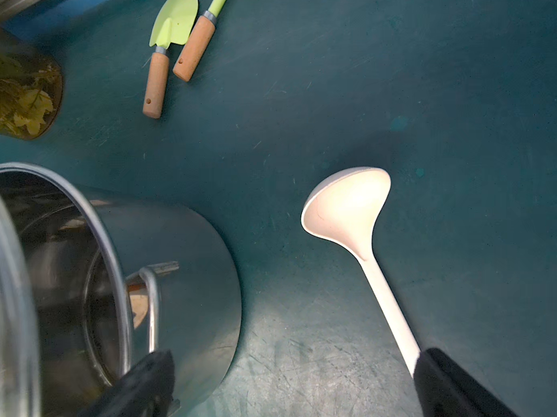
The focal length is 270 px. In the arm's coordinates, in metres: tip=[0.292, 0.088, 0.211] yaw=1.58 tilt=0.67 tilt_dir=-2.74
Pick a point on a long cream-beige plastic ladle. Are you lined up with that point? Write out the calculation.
Long cream-beige plastic ladle: pixel (346, 201)
Where the gripper would land if lowered straight down: (345, 300)
Offset right in the picture ≈ 0.008 m
Offset up in the picture ≈ 0.092 m
Picture right, in the arm's axes = (cos(yaw), sin(yaw)) = (cos(1.58), sin(1.58)) = (-0.009, 1.000)
Picture up, in the arm's axes = (-sin(yaw), cos(yaw)) = (-1.000, -0.009)
Move = offset right · picture right + offset up · picture up = 0.008 · (-0.009, 1.000) + 0.092 · (-1.000, -0.009) = (-0.092, 0.007) m
New position = tip + move = (0.292, 0.088) + (-0.092, 0.007) = (0.200, 0.095) m
Distance to move = √((-0.092)² + 0.007²) = 0.092 m
Lined up (within 0.02 m)? 0.092 ≥ 0.02, so no
